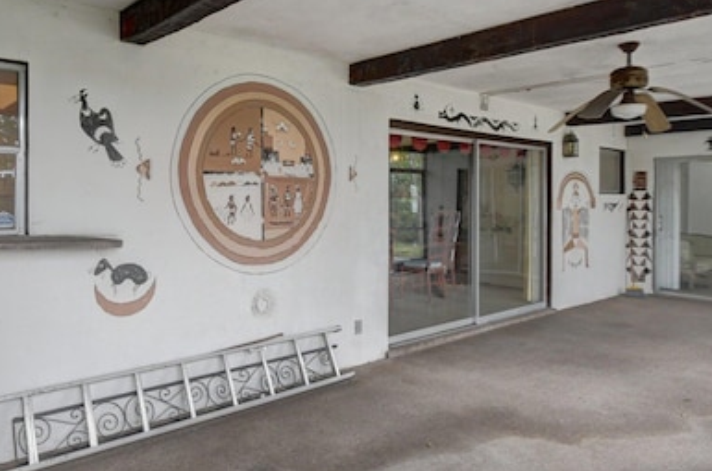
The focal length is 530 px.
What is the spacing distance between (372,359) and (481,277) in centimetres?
211

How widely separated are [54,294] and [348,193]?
2472 millimetres

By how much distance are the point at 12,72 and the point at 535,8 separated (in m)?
3.17

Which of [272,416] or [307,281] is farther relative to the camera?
[307,281]

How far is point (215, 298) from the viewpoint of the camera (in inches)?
149

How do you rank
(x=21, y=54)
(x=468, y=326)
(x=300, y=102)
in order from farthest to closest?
(x=468, y=326) > (x=300, y=102) > (x=21, y=54)

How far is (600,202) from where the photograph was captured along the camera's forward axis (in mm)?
8022

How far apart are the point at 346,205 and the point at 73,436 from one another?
8.70 ft

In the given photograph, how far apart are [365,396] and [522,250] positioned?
3.80 metres

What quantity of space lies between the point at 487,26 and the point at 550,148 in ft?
12.2

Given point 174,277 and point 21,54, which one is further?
point 174,277

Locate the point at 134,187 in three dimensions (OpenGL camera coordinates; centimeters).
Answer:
(-144, 31, -332)

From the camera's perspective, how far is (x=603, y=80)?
212 inches

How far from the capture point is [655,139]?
8448mm

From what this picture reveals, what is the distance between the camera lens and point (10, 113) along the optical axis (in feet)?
9.51

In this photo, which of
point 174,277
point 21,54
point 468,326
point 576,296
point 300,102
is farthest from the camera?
point 576,296

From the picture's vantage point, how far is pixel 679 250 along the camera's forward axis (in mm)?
8577

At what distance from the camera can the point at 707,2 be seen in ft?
9.38

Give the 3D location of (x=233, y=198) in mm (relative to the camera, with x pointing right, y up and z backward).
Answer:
(-908, 276, -3857)

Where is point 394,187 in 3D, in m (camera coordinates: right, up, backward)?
(0.36, 0.48, -5.26)

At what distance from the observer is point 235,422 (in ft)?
11.7

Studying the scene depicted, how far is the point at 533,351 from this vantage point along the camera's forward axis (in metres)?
5.38

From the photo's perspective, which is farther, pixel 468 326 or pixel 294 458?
pixel 468 326
